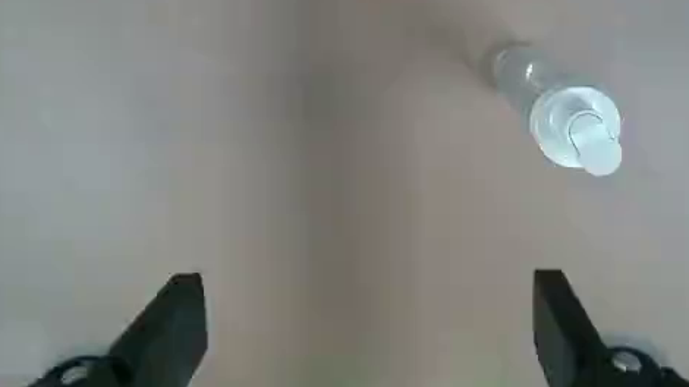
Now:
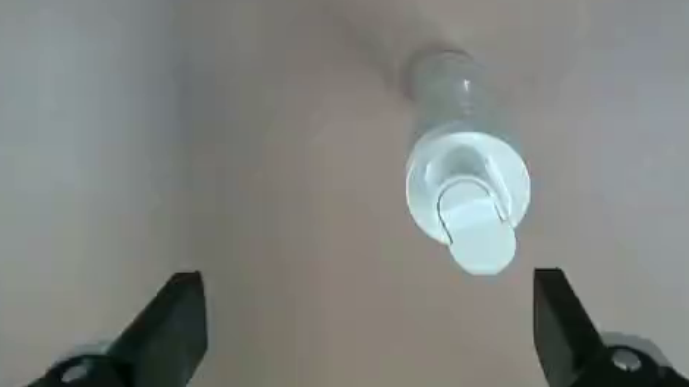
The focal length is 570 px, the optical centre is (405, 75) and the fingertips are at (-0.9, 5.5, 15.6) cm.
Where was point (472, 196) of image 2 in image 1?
[591, 124]
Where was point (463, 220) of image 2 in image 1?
[588, 138]
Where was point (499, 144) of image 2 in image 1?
[598, 94]
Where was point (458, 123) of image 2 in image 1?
[562, 85]
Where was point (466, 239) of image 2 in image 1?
[590, 151]
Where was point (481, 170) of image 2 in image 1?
[591, 109]
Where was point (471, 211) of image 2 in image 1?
[592, 132]
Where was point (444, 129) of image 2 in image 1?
[557, 89]
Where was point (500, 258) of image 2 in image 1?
[613, 162]
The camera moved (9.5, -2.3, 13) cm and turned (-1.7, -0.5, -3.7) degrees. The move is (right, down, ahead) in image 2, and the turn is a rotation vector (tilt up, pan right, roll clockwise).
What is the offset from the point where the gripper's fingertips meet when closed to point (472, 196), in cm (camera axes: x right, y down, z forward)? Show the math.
Same point in image 1: (591, 124)
Lens distortion: small
Without the rotation = (591, 124) rotated by (1.7, 0.5, 3.7) degrees = (593, 119)
Disparity in x = 593 - 472 = 121 px
Pixels from centre = 593 - 405 = 188 px
Depth = (focal length × move right - pixels from centre × move ahead) / disparity = (570 × 9.5 - 188 × 13) / 121 = (5415 - 2444) / 121 = 2971 / 121 = 24.6 cm
Right of the camera = (x - centre x) × depth / focal length = (472 - 405) × 24.6 / 570 = 2.9 cm
Down from the camera = (y - centre y) × depth / focal length = (196 - 75) × 24.6 / 570 = 5.2 cm
From the fingertips = (right, down, depth) - fingertips = (2.9, 5.2, 24.6) - (-0.9, 5.5, 15.6) = (3.8, -0.3, 9.0) cm
Would closing now pinch that exact spot? no
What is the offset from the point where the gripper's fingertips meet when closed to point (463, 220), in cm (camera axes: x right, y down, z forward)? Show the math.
Same point in image 1: (588, 138)
Lens distortion: small
Without the rotation = (588, 138) rotated by (1.7, 0.5, 3.7) degrees = (589, 133)
Disparity in x = 589 - 463 = 126 px
Pixels from centre = 589 - 405 = 184 px
Depth = (focal length × move right - pixels from centre × move ahead) / disparity = (570 × 9.5 - 184 × 13) / 126 = (5415 - 2392) / 126 = 3023 / 126 = 24.0 cm
Right of the camera = (x - centre x) × depth / focal length = (463 - 405) × 24.0 / 570 = 2.4 cm
Down from the camera = (y - centre y) × depth / focal length = (220 - 75) × 24.0 / 570 = 6.1 cm
From the fingertips = (right, down, depth) - fingertips = (2.4, 6.1, 24.0) - (-0.9, 5.5, 15.6) = (3.3, 0.6, 8.4) cm
Would closing now pinch that exact spot? no
